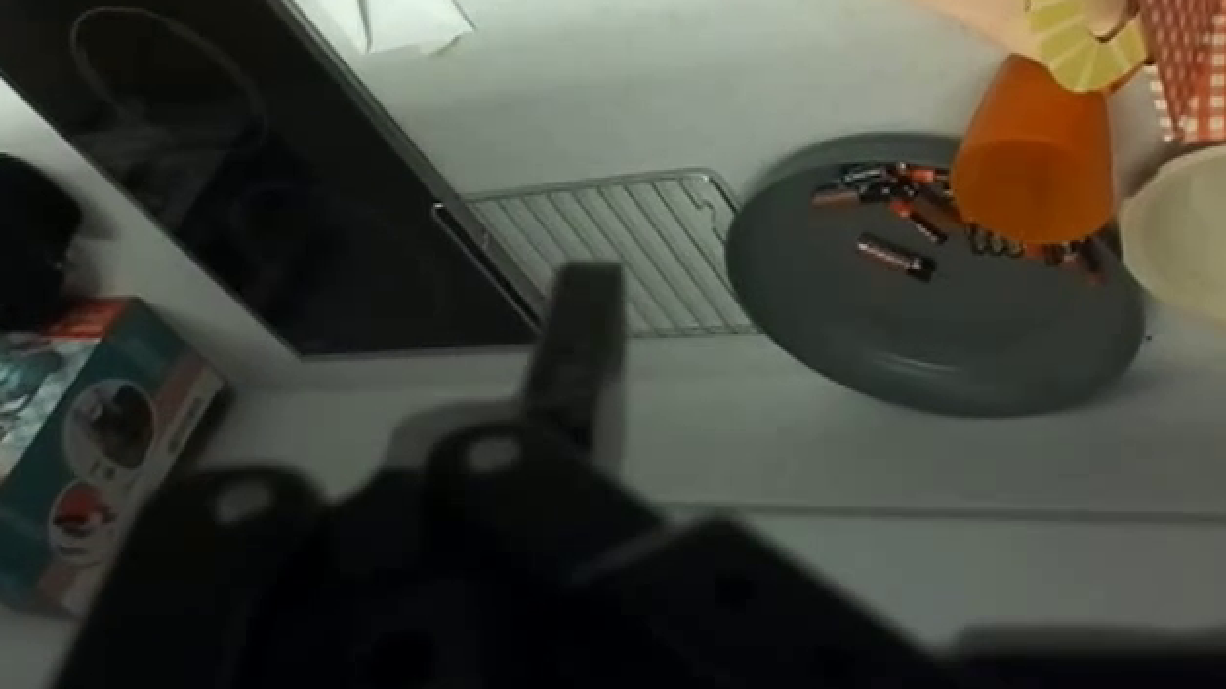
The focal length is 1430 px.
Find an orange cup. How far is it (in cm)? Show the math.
Location: (1031, 176)
Edge pixels: (970, 127), (1111, 191)
Span in pixels = √((1111 - 970)² + (191 - 127)²) = 155 px
Physical span ≈ 7.7 cm
Distance = focal length · physical span / span in pixels = 1430 · 7.7 / 155 = 71.0 cm
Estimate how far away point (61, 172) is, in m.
1.134
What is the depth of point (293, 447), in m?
1.240
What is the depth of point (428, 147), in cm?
96.3
